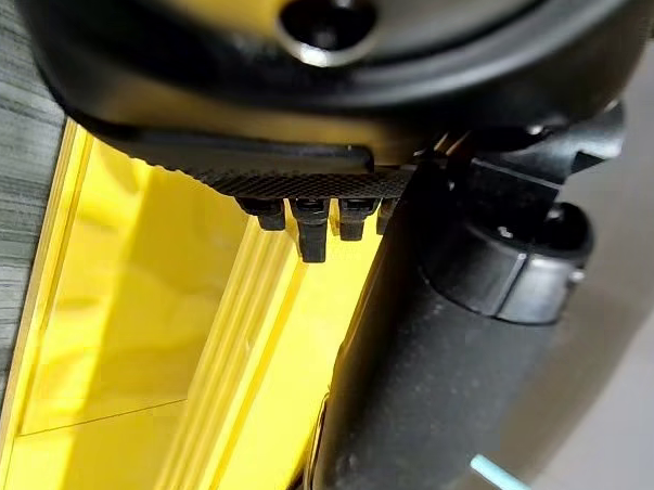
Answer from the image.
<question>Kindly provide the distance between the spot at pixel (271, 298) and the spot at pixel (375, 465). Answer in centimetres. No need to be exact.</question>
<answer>14 cm</answer>
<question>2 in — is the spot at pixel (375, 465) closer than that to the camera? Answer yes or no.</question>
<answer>No</answer>
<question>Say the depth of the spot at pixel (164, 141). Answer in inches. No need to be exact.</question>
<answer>2 in</answer>
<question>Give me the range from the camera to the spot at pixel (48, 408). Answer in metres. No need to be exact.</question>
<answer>0.53 m</answer>
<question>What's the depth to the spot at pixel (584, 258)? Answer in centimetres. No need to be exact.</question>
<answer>5 cm</answer>
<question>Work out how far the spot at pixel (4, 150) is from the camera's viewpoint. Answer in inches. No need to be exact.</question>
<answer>22 in</answer>
